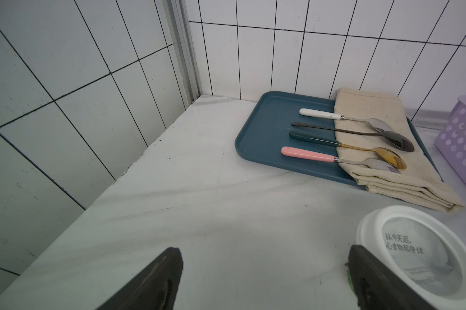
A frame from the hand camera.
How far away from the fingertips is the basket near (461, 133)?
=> about 387 mm
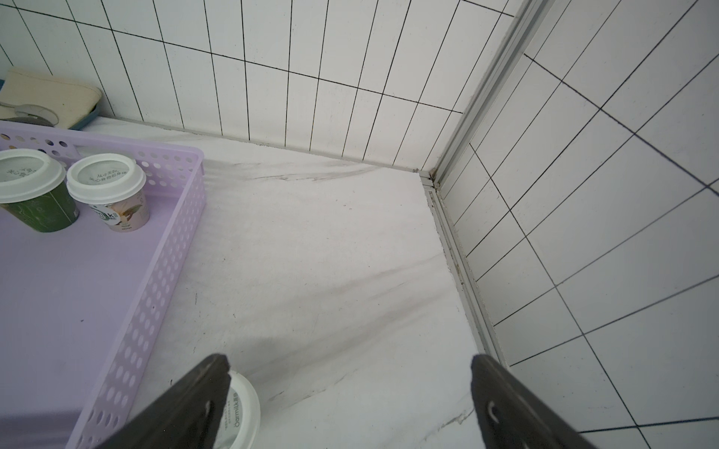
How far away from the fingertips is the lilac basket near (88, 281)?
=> about 366 mm
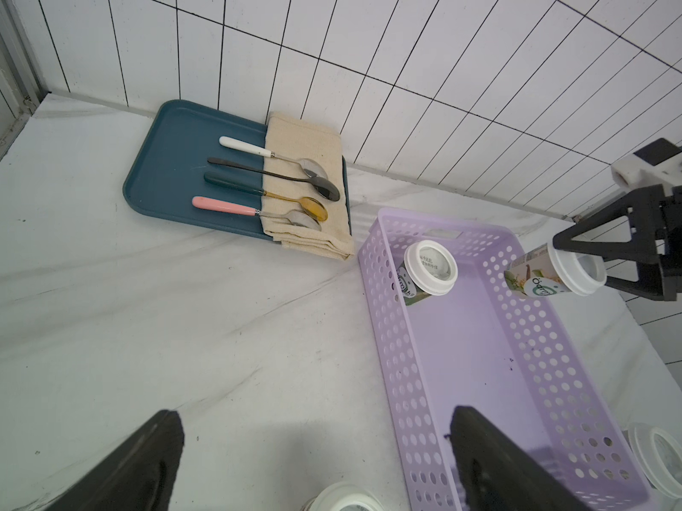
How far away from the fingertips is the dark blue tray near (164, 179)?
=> about 383 mm
